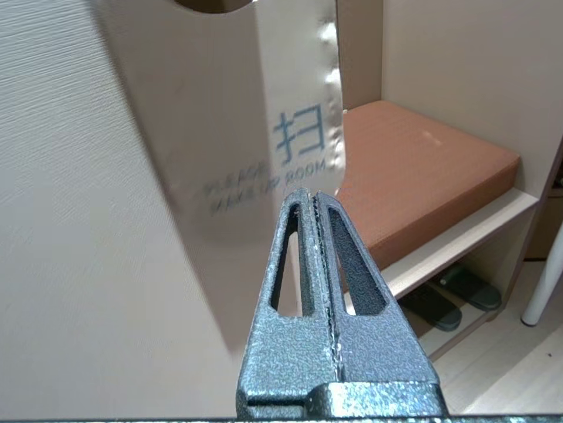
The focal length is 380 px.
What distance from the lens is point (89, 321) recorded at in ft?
0.80

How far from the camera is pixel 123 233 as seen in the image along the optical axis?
0.23m

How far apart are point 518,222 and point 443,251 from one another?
11.48 inches

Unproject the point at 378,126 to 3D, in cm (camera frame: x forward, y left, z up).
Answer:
(96.9, -24.5, 21.6)

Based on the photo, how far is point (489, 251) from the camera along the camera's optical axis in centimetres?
101.1

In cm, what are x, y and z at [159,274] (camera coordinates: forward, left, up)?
(26.0, 8.4, -4.3)

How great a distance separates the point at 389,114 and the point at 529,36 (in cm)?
35.7

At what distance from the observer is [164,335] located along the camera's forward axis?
28.7 centimetres

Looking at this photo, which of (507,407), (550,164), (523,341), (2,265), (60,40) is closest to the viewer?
(60,40)

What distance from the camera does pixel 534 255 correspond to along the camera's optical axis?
1202 millimetres

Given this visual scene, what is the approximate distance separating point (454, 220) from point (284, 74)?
0.71 metres

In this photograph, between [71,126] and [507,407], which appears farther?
[507,407]

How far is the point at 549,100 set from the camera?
2.402 ft

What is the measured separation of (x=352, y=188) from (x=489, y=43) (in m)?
0.41

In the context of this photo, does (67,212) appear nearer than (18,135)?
No

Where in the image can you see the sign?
(230, 118)

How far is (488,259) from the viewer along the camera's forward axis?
1029 mm

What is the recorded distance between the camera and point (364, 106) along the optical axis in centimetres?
108.5
